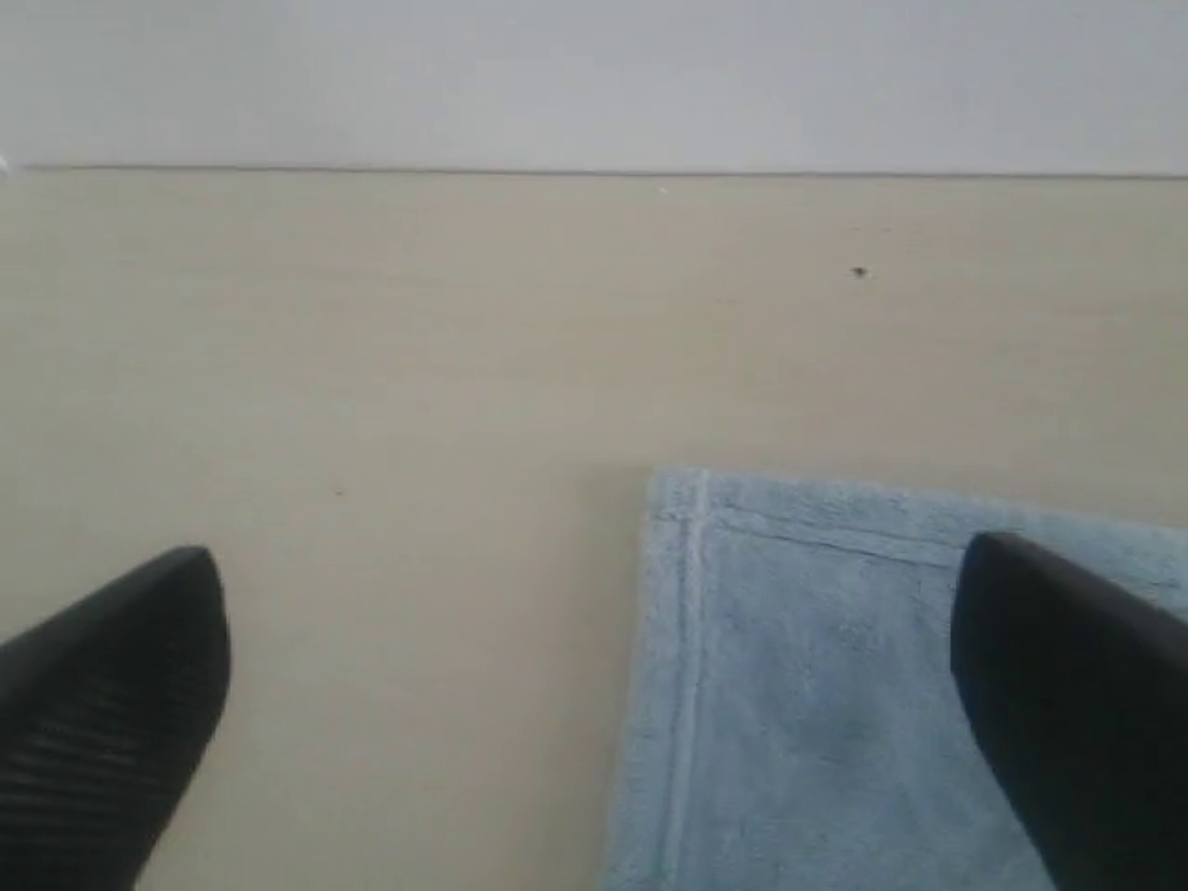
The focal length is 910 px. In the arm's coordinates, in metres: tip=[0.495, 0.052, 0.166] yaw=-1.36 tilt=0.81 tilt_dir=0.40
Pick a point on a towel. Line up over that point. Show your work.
Towel: at (802, 756)
Spot straight below the gripper: (710, 754)
Error right in the picture ≈ 0.027 m
Error up in the picture ≈ -0.001 m
Picture right, in the arm's axes = (cos(yaw), sin(yaw)) = (cos(-1.36), sin(-1.36)) = (0.209, -0.978)
Picture up, in the arm's axes = (-sin(yaw), cos(yaw)) = (0.978, 0.209)
Move = error right × picture right + error up × picture up = 0.027 × (0.209, -0.978) + (-0.001) × (0.978, 0.209) = (0.005, -0.027) m
New position = tip + move = (0.495, 0.052) + (0.005, -0.027) = (0.500, 0.025) m
Distance to move = √(0.005² + (-0.027)²) = 0.027 m
Lined up already (within 0.02 m)? 0.027 ≥ 0.02, so no
